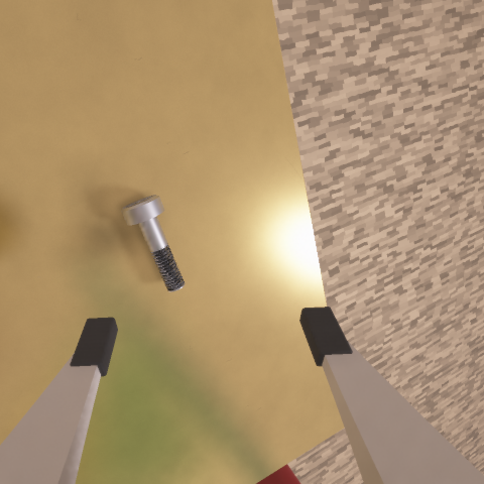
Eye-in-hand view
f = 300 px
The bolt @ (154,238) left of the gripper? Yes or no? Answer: Yes
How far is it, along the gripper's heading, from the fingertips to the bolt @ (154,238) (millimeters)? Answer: Approx. 112 mm
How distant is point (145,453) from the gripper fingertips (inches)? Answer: Approx. 9.8 in
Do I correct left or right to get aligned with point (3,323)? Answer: Left
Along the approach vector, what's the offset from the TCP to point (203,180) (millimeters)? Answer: Approx. 162 mm
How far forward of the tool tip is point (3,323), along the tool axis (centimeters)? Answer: Approx. 7.7 cm
